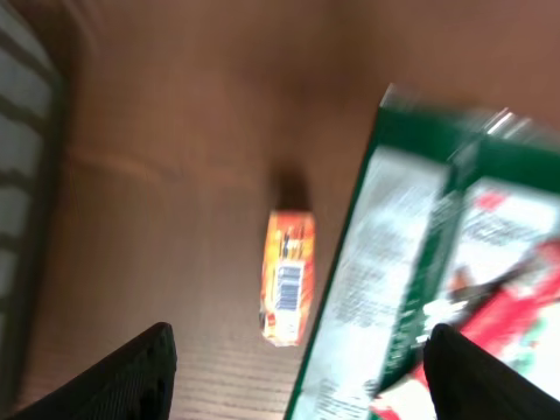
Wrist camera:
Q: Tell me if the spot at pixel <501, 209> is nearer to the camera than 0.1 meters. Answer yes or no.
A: No
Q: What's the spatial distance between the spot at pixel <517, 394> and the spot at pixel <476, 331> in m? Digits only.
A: 0.192
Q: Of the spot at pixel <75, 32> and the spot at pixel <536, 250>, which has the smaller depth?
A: spot at pixel <536, 250>
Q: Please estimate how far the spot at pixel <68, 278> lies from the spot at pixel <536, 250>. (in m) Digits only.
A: 0.312
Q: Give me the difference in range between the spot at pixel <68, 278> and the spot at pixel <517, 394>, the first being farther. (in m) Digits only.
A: 0.211
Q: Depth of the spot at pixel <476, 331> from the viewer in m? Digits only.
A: 0.227
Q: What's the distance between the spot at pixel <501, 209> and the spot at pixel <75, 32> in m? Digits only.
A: 0.316
